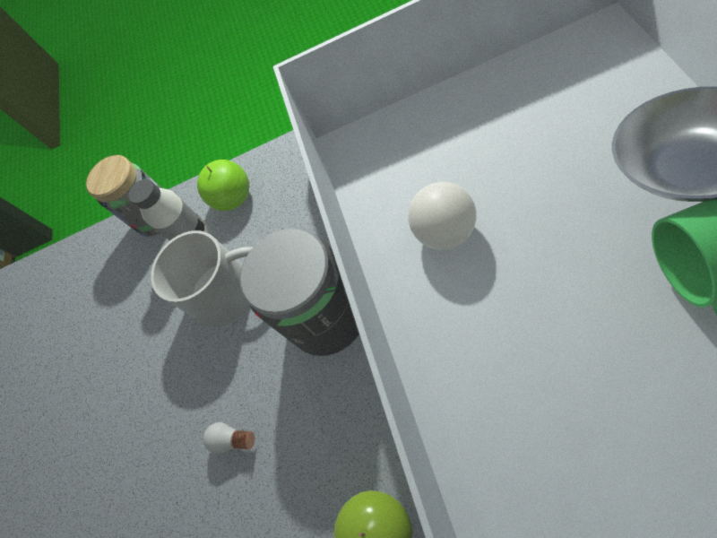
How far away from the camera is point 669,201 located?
1.573ft

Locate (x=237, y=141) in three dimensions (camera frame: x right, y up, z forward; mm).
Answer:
(-395, 416, 1653)

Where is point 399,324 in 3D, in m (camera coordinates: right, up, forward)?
(0.040, -0.055, 0.502)

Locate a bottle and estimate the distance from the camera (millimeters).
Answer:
(165,210), 552 millimeters

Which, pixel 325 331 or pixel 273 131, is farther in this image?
pixel 273 131

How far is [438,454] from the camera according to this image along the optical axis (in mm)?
441

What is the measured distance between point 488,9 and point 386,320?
35.7cm

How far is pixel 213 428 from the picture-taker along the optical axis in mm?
484

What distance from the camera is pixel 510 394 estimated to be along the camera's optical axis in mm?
445

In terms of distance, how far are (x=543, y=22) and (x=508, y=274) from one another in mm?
317

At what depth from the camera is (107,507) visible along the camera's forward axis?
0.509 meters

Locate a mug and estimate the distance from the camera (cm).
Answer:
[194,270], 58.2 cm

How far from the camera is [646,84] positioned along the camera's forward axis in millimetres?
540

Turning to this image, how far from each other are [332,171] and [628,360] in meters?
0.372

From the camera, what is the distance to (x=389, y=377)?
16.01 inches

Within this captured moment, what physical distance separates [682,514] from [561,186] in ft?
0.994

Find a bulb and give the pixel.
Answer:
[227,438]

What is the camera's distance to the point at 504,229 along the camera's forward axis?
0.515 metres

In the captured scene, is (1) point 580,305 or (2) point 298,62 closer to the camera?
(1) point 580,305

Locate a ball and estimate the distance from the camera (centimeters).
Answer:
(442,215), 47.0 centimeters
